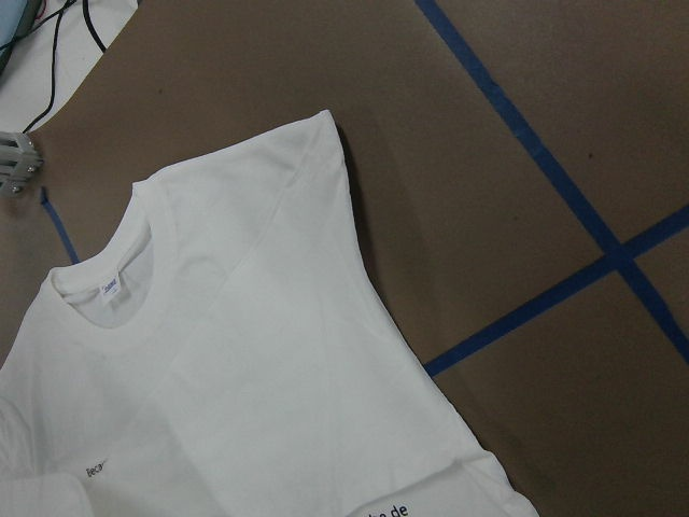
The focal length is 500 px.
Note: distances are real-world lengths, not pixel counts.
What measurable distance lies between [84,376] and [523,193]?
0.447 m

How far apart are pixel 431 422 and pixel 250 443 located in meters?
0.160

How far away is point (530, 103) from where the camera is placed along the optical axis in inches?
12.01

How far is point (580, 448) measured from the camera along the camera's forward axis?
0.978ft

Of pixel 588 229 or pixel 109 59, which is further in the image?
pixel 109 59

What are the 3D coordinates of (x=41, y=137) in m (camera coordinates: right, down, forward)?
(-0.313, -0.123, 0.511)

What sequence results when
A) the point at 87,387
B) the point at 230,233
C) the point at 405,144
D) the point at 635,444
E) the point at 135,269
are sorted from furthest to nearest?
the point at 87,387, the point at 135,269, the point at 230,233, the point at 405,144, the point at 635,444

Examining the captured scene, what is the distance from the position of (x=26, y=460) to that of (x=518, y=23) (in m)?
0.637

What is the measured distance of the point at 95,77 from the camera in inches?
18.77

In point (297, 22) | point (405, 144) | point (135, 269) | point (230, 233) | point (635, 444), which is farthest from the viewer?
point (135, 269)

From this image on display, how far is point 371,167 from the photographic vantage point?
353 millimetres

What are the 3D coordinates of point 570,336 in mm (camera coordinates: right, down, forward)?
(135, 48, 299)

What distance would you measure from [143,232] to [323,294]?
0.198 m

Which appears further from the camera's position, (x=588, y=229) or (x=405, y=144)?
(x=405, y=144)

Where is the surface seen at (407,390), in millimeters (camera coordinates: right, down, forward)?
(41, 89, 333)

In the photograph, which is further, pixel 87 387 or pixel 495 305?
pixel 87 387

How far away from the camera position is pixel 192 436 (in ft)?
1.424

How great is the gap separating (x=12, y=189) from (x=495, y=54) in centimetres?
48.7

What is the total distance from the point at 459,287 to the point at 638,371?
0.368ft

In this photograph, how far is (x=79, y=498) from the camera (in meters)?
0.509

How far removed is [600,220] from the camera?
29.0 centimetres

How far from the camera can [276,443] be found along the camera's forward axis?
39.2 cm

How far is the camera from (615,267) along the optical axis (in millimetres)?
287
